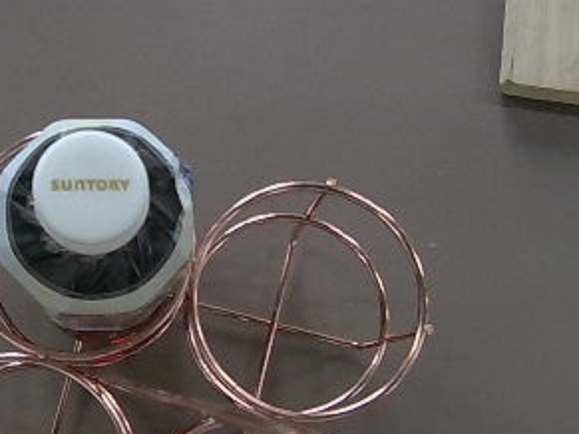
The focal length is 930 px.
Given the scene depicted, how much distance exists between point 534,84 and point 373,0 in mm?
92

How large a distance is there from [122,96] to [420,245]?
0.168 meters

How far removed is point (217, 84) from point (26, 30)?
10.5 centimetres

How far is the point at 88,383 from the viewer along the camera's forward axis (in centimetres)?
41.9

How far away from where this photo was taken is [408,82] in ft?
1.593

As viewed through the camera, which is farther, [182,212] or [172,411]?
[172,411]

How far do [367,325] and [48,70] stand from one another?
20.7 cm

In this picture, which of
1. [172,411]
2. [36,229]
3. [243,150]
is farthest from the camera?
[243,150]

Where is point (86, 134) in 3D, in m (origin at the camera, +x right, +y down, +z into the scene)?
(-0.055, -0.023, 0.248)

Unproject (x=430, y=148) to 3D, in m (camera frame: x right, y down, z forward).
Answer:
(0.070, -0.034, 0.479)

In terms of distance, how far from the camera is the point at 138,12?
48.2 cm

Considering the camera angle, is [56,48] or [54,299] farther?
[56,48]

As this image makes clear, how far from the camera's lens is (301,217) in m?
0.462

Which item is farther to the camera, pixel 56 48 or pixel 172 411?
pixel 56 48

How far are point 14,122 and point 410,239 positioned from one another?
0.208 meters

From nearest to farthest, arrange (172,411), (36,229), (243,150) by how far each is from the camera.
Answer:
(36,229) < (172,411) < (243,150)

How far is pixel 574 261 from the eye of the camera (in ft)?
1.549

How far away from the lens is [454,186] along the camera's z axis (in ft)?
1.560

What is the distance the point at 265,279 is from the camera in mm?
456

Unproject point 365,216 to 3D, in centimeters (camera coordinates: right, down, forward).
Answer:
(3.7, 0.0, 46.8)

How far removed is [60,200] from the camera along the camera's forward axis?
247 mm

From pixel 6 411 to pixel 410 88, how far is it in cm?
25.8

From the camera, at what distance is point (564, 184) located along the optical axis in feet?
1.577
